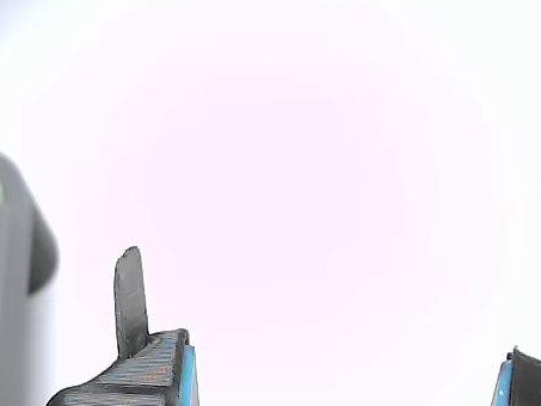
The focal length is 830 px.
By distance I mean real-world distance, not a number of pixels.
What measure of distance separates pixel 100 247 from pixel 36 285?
0.113 feet

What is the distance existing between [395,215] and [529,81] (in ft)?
0.352

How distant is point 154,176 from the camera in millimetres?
378

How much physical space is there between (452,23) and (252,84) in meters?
0.112

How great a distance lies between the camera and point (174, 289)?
0.347 meters

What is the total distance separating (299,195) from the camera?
0.368 metres

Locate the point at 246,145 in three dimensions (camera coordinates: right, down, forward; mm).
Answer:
(-11, -27, 384)

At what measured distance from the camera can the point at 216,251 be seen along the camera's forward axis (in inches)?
14.00

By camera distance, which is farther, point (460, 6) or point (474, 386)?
point (460, 6)

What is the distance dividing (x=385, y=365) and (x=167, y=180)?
0.131m

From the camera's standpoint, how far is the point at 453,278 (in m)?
0.340

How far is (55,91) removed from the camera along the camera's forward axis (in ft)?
1.347

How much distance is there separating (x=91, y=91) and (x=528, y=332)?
0.795 feet

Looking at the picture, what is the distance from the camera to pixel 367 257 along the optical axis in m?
0.349

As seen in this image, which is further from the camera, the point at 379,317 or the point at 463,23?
the point at 463,23

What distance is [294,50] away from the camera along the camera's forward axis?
0.414 meters

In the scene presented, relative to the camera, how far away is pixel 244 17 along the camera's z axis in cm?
42.8

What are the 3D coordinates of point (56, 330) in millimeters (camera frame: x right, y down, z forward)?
(-92, 55, 342)

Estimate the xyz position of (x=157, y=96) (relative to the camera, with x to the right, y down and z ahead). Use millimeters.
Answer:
(-56, -53, 404)

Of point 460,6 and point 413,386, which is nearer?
point 413,386

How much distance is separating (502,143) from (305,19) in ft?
0.408
